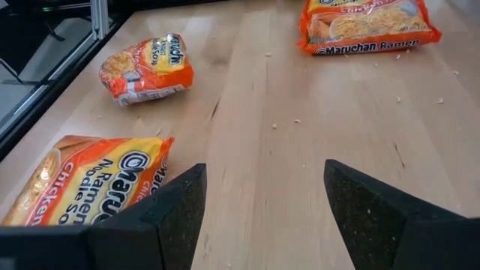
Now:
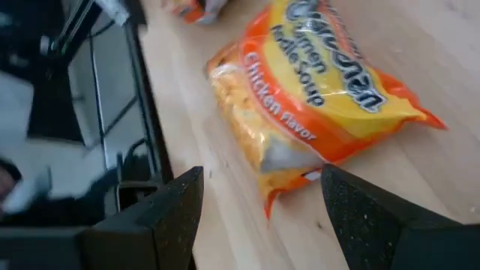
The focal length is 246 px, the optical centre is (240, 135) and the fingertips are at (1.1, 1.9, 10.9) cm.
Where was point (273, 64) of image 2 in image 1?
[67, 187]
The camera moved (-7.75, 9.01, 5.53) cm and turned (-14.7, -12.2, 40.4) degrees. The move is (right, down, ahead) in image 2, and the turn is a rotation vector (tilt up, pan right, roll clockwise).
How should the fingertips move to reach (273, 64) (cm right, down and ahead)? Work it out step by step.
Same point in image 1: (67, 187)
Lens distortion: small
Without the rotation = (67, 187) rotated by (14.7, 12.2, -40.4) degrees = (182, 194)
Parallax in y = 194 − 64 = 130 px
Pixels from centre = 194 − 135 = 59 px
Depth = (focal length × move down − pixels from centre × move ahead) / parallax = (246 × 9.01 − 59 × 5.53) / 130 = (2216.46 − 326.27) / 130 = 1890.19 / 130 = 14.5 cm
Right of the camera = (x − centre x) × depth / focal length = (273 − 240) × 14.5 / 246 = 1.9 cm
Down from the camera = (y − centre y) × depth / focal length = (64 − 135) × 14.5 / 246 = -4.2 cm
Offset = (right, down, depth) − fingertips = (1.9, -4.2, 14.5) − (1.1, 1.9, 10.9) = (0.8, -6.1, 3.6) cm
Would the fingertips close on that exact spot? no
